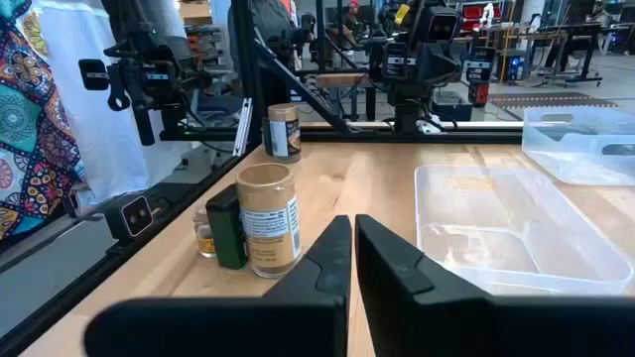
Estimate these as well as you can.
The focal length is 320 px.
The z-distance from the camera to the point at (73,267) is 6 ft.
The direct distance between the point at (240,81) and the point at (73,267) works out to 5 ft.
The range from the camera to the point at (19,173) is 6 ft.
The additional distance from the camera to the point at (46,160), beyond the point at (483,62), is 5 ft.
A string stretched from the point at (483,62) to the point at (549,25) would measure 18 ft.
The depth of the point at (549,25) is 15 ft.
